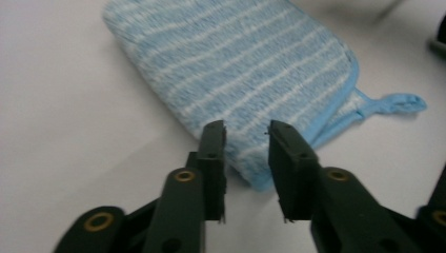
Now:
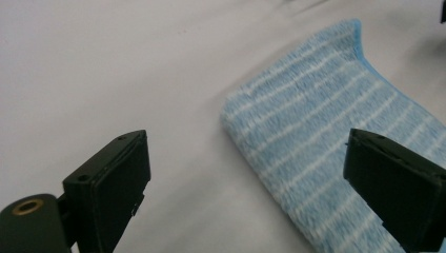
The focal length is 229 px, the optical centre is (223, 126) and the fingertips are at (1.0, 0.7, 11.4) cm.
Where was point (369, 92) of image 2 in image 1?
[265, 3]
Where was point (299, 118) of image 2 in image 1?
[184, 18]
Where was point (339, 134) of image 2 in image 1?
[227, 36]
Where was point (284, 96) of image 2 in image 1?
[172, 0]
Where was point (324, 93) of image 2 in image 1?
[216, 0]
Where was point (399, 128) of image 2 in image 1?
[290, 33]
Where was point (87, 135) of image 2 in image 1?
out of view
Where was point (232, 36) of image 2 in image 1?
out of view
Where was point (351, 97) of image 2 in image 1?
[245, 5]
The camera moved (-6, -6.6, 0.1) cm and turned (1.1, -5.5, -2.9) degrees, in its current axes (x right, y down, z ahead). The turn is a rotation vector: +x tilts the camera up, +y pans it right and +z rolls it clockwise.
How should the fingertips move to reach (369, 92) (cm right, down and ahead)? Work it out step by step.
Match in image 1: (265, 3)
Lens distortion: small
With the camera's turn undone = (265, 3) rotated by (-1.1, 5.5, 2.9) degrees = (294, 9)
Parallax in y = 9 − 92 = -83 px
Pixels from centre = 9 − 126 = -117 px
Depth = (focal length × move down − pixels from centre × move ahead) ÷ parallax = (229 × (-6.6) − (-117) × 0.1) ÷ (-83) = (-1511.4 − (-11.7)) ÷ (-83) = -1499.7 ÷ (-83) = 18.1 cm
Right of the camera ≈ 11.7 cm
Down from the camera ≈ -2.7 cm
Offset = (right, down, depth) − fingertips = (11.7, -2.7, 18.1) − (1.0, 0.7, 11.4) = (10.7, -3.4, 6.7) cm
Between the fingers? no
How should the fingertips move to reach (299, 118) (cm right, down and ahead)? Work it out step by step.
Match in image 1: (184, 18)
Lens distortion: small
With the camera's turn undone = (184, 18) rotated by (-1.1, 5.5, 2.9) degrees = (212, 23)
Parallax in y = 23 − 118 = -95 px
Pixels from centre = 23 − 126 = -103 px
Depth = (focal length × move down − pixels from centre × move ahead) ÷ parallax = (229 × (-6.6) − (-103) × 0.1) ÷ (-95) = (-1511.4 − (-10.3)) ÷ (-95) = -1501.1 ÷ (-95) = 15.8 cm
Right of the camera = (x − centre x) × depth ÷ focal length = (299 − 223) × 15.8 ÷ 229 = 5.2 cm
Down from the camera = (y − centre y) × depth ÷ focal length = (118 − 126) × 15.8 ÷ 229 = -0.6 cm
Offset = (right, down, depth) − fingertips = (5.2, -0.6, 15.8) − (1.0, 0.7, 11.4) = (4.2, -1.3, 4.4) cm
Between the fingers? no
